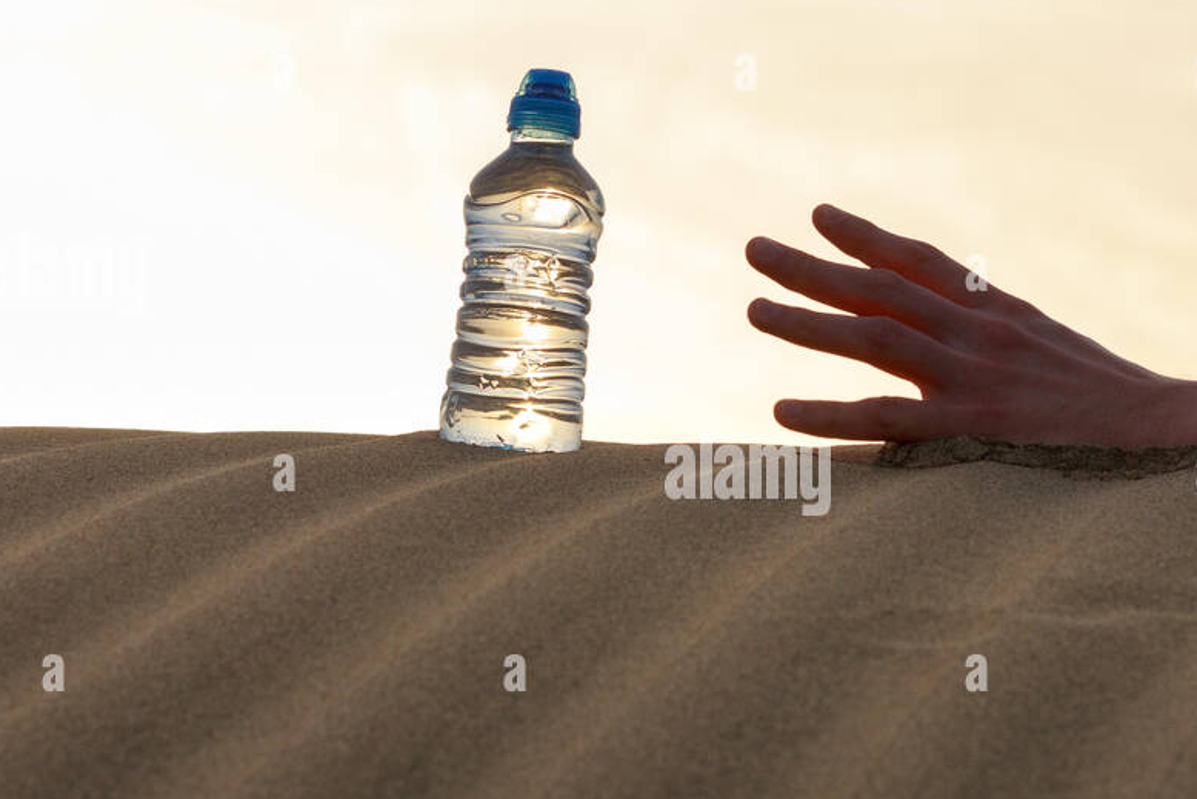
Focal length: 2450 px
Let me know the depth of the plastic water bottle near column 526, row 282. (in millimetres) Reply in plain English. The z-distance from the camera to the plastic water bottle near column 526, row 282 is 1211 mm.
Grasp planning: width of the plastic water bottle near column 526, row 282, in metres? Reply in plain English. Side to side, the width of the plastic water bottle near column 526, row 282 is about 0.059 m.
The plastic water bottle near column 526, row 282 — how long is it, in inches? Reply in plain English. At full length, the plastic water bottle near column 526, row 282 measures close to 7.3 in.
